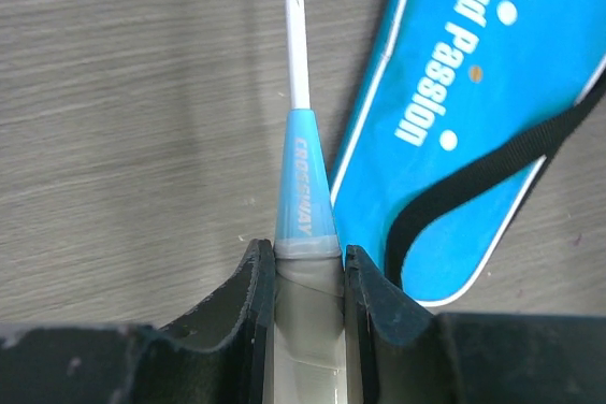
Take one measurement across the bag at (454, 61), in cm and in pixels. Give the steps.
Physical span ≈ 13.0 cm
Endpoints: (385, 11), (563, 141)
Apparent span = √((563 − 385)² + (141 − 11)²) = 220 px
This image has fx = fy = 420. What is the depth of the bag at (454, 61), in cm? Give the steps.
Distance = focal length × physical span / apparent span = 420 × 13.0 / 220 = 24.8 cm
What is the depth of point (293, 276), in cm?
13.4
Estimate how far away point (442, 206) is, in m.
0.23
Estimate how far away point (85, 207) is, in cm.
22.1
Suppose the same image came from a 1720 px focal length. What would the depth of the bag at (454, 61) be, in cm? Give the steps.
Distance = focal length × physical span / apparent span = 1720 × 13.0 / 220 = 101.6 cm
